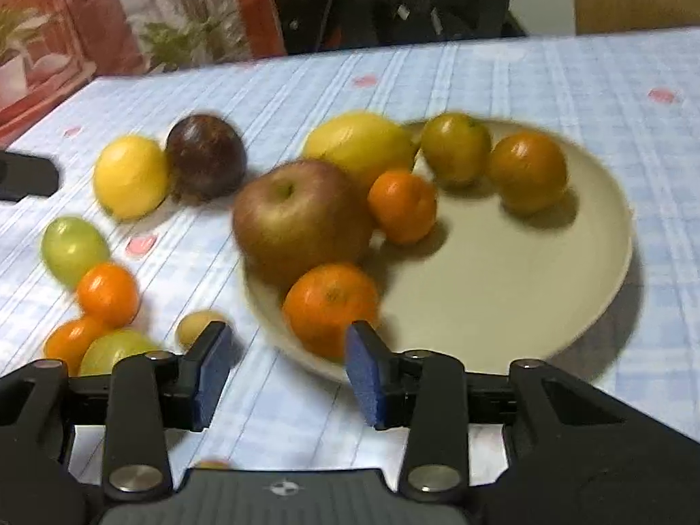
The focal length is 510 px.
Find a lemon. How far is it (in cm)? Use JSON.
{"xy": [360, 146], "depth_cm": 26.6}
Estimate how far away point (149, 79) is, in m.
0.644
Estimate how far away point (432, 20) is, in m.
0.972
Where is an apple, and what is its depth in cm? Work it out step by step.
Position in the image: (302, 221)
Opposite edges: (238, 247), (365, 193)
Span in the image = sqrt((365 - 238)^2 + (247 - 193)^2) = 138 px
Real span: about 6.3 cm
Depth = focal length * real span / span in the image = 510 * 6.3 / 138 = 23.3 cm
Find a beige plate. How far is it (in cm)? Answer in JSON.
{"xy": [527, 296], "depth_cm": 21.2}
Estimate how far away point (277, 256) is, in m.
0.223
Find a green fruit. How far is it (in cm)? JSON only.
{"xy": [74, 248], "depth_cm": 29.4}
